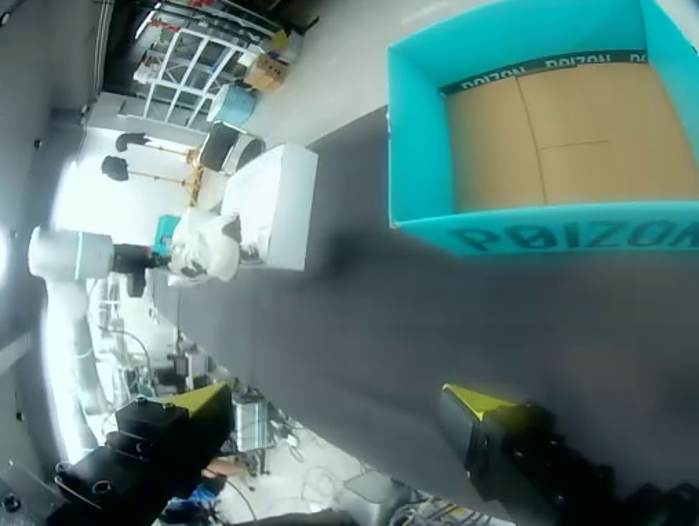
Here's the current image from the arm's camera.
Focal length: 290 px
- What's the distance from my viewpoint to pixel 510,58? Measure in centimetres. Just the number.
= 30.2
- How far is pixel 494,257 from where the picture was taken? Measure in centimetres. Just the number.
= 35.9
- Given pixel 252,205 and pixel 570,134, return the one farther from the camera.
= pixel 252,205
- What's the camera's distance to pixel 501,269? Measure in centimetres. Just the number.
= 35.0
- Pixel 501,269 and pixel 570,134: distance? Measure in centimetres. Just the number.
= 21.8
- Depth estimate for pixel 251,483, please. Measure in centimetres. Just the number.
= 226.5
- How far from the camera would you say pixel 232,79 is? Measure in centimetres. Just the number.
= 335.3
